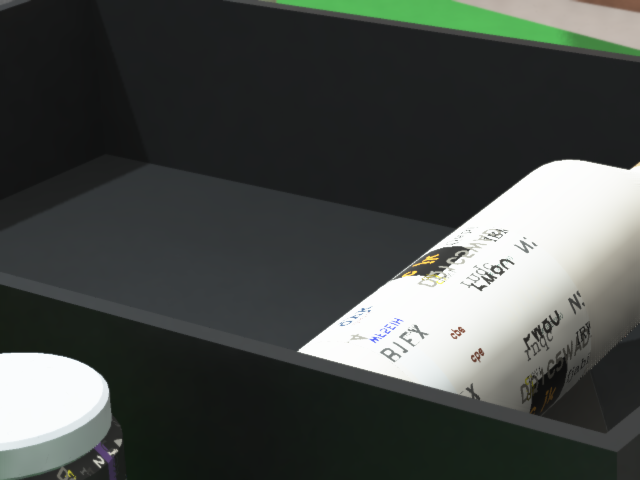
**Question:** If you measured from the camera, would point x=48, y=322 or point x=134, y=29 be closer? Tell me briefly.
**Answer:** Point x=48, y=322 is nearer the lens.

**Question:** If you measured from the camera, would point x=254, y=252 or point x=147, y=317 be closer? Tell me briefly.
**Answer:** Point x=147, y=317 is nearer the lens.

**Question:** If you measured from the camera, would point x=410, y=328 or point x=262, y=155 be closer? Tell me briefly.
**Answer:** Point x=410, y=328 is nearer the lens.

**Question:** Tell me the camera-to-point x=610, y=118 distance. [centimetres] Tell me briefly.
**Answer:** Somewhere near 108.9 centimeters.

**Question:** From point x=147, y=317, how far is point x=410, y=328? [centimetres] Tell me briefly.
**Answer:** 11.2 centimeters

